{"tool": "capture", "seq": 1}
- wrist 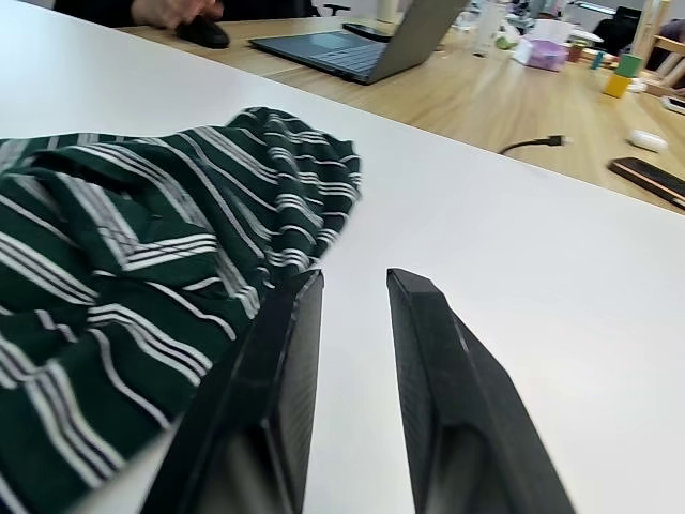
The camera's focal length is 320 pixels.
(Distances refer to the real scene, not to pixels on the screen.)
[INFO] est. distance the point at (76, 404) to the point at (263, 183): 152 mm
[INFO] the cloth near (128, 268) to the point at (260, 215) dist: 81 mm
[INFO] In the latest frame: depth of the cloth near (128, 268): 140 mm
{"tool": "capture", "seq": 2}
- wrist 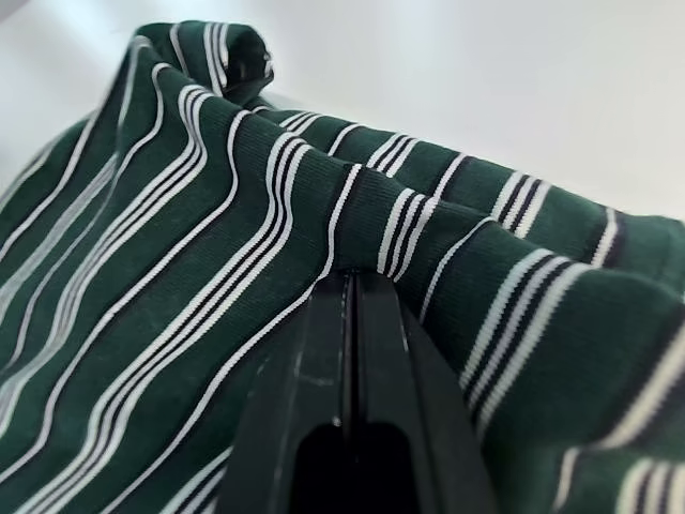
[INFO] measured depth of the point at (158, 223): 118 mm
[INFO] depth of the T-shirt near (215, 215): 114 mm
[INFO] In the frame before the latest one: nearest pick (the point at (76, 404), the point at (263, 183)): The point at (76, 404)
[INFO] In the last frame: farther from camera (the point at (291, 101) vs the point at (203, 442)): The point at (291, 101)
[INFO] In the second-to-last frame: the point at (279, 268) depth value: 182 mm
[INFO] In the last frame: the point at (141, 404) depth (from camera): 97 mm
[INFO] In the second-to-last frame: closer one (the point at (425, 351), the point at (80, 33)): The point at (425, 351)
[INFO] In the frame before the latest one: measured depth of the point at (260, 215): 201 mm
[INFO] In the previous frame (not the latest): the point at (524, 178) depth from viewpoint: 342 mm
